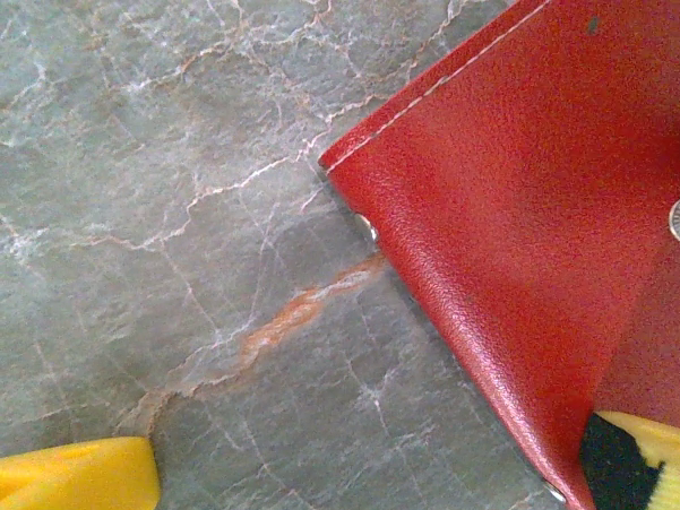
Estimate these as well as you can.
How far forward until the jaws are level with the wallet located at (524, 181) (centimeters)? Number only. 1.3
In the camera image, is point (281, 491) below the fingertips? yes
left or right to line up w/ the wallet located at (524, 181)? right
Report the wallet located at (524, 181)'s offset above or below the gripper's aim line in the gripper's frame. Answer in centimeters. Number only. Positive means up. 5.1
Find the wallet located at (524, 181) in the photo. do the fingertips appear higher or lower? lower
